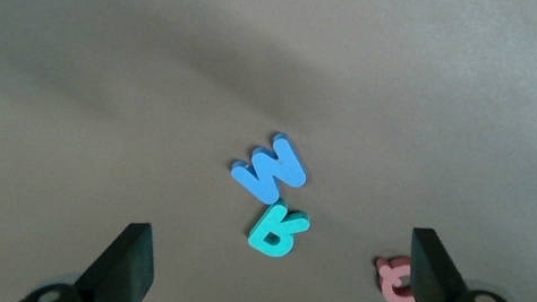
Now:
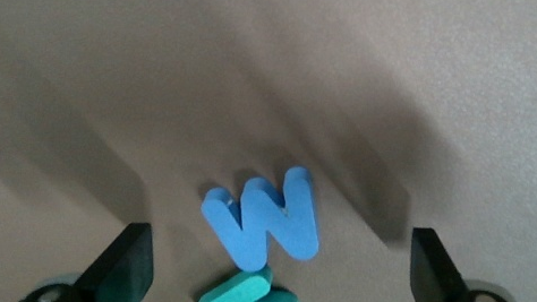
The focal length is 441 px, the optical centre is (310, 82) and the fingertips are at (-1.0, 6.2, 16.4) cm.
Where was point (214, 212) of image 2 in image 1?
[239, 174]
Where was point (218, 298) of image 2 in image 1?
[259, 226]
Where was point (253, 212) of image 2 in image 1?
[261, 166]
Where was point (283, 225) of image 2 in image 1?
[281, 169]
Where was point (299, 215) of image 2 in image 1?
[288, 160]
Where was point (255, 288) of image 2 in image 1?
[278, 213]
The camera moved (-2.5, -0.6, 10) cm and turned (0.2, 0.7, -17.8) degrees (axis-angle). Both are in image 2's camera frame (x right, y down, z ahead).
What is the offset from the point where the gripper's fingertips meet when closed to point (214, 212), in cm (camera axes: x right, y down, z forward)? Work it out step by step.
In image 1: (239, 174)
Lens distortion: small
Without the rotation = (239, 174) rotated by (-0.2, -0.7, 17.8) degrees = (208, 149)
Disparity in y = 149 − 212 = -63 px
Pixels from centre = 149 − 82 = 67 px
Depth = (focal length × move down − pixels from centre × move ahead) / disparity = (441 × (-0.6) − 67 × 10) / (-63) = (-264.6 − 670) / (-63) = -934.6 / (-63) = 14.8 cm
Right of the camera = (x − centre x) × depth / focal length = (214 − 310) × 14.8 / 441 = -3.2 cm
Down from the camera = (y − centre y) × depth / focal length = (212 − 82) × 14.8 / 441 = 4.4 cm
Offset = (right, down, depth) − fingertips = (-3.2, 4.4, 14.8) − (-1.0, 6.2, 16.4) = (-2.2, -1.8, -1.6) cm
Between the fingers? no
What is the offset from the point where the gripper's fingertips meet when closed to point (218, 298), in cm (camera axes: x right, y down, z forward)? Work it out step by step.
In image 1: (259, 226)
Lens distortion: small
Without the rotation = (259, 226) rotated by (-0.2, -0.7, 17.8) degrees = (212, 205)
Disparity in y = 205 − 298 = -93 px
Pixels from centre = 205 − 82 = 123 px
Depth = (focal length × move down − pixels from centre × move ahead) / disparity = (441 × (-0.6) − 123 × 10) / (-93) = (-264.6 − 1230) / (-93) = -1494.6 / (-93) = 16.1 cm
Right of the camera = (x − centre x) × depth / focal length = (218 − 310) × 16.1 / 441 = -3.4 cm
Down from the camera = (y − centre y) × depth / focal length = (298 − 82) × 16.1 / 441 = 7.9 cm
Offset = (right, down, depth) − fingertips = (-3.4, 7.9, 16.1) − (-1.0, 6.2, 16.4) = (-2.4, 1.7, -0.3) cm
Between the fingers? maybe
